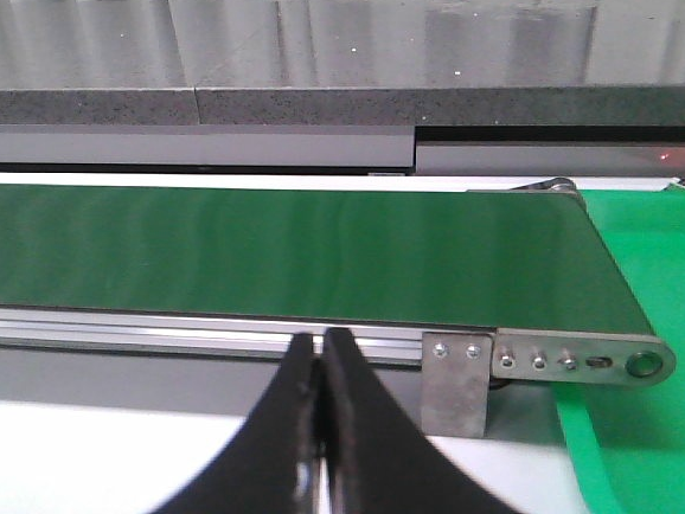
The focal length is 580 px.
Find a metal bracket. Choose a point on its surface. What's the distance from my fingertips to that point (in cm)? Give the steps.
Where the fingertips would meet: pixel (331, 376), depth ≈ 11.7 cm
Metal bracket: pixel (455, 357), depth ≈ 29.4 cm
Ahead = object depth - fingertip depth = 29.4 - 11.7 = 17.7 cm
Right of the fingertips ≈ 6.7 cm
Down from the fingertips ≈ 3.9 cm
Straight-line distance = √(ahead² + right² + down²) = √(17.7² + 6.7² + 3.9²) = 19.3 cm
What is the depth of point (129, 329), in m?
0.317
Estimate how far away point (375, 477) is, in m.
0.067
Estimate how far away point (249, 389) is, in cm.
35.9
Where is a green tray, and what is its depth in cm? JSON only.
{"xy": [632, 437], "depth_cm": 30.9}
